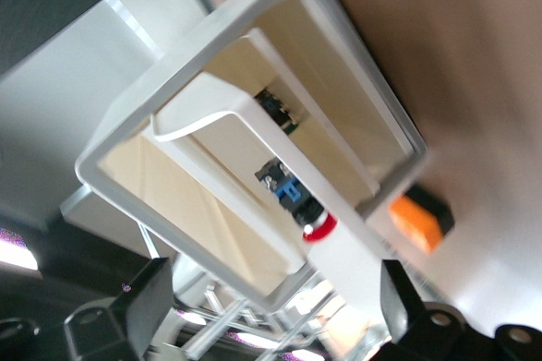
Teleop check — nudging the hand 280 millimeters forward, would it still be short of the button near (297,203)?
Answer:
No
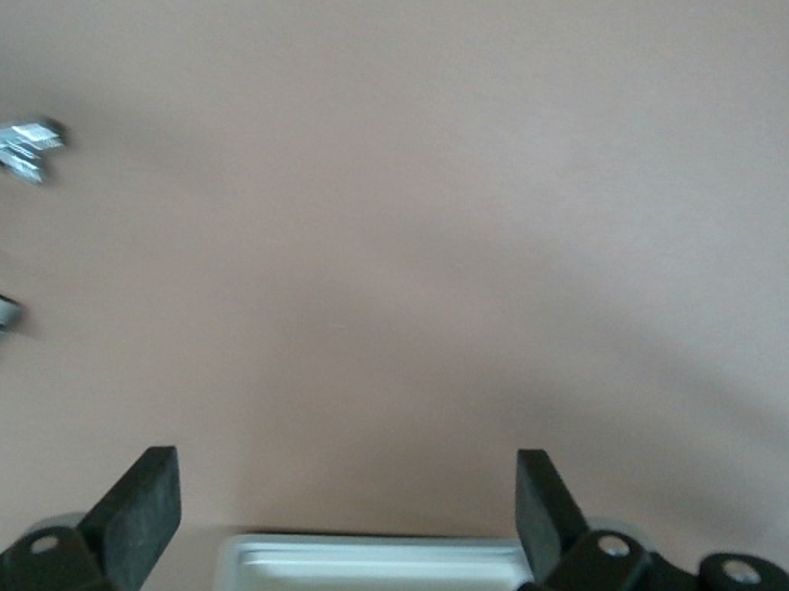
Teleop check — nudging the hand 430 millimeters forward, would it still be short of the silver fitting?
Answer:
No
